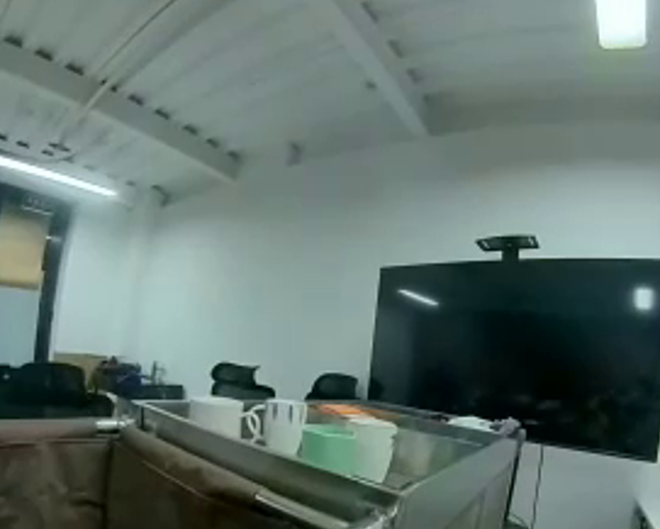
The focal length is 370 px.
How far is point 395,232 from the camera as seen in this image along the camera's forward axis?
232.3 centimetres

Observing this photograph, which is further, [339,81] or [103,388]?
[103,388]

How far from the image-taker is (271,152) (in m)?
3.285

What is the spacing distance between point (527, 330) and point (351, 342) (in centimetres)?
120.4

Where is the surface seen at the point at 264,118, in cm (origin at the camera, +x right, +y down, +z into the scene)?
(-49.1, -109.5, 287.2)

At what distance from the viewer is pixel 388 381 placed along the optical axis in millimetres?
1574

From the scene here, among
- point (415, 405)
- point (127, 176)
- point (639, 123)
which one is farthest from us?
point (127, 176)

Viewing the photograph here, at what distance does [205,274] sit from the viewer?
10.930 feet

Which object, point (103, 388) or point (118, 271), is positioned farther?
point (118, 271)

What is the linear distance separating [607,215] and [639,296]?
2.611ft

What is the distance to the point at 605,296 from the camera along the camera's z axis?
43.14 inches

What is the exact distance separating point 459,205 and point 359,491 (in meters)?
2.089

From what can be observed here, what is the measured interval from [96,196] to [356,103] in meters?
2.894

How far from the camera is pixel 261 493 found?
0.893 feet

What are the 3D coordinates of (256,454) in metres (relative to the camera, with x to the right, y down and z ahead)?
(-0.077, 0.179, 0.324)

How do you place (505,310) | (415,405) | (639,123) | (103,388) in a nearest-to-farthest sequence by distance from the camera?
(505,310), (415,405), (639,123), (103,388)

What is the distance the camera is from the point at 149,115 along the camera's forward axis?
2835 millimetres

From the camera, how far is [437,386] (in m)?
1.411

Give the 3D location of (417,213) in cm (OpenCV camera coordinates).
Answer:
(52.0, -32.4, 227.8)

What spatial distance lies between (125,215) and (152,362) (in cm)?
165.9

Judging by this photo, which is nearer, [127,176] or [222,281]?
[222,281]

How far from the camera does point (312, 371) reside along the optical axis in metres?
2.354

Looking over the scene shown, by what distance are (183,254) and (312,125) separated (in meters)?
1.730
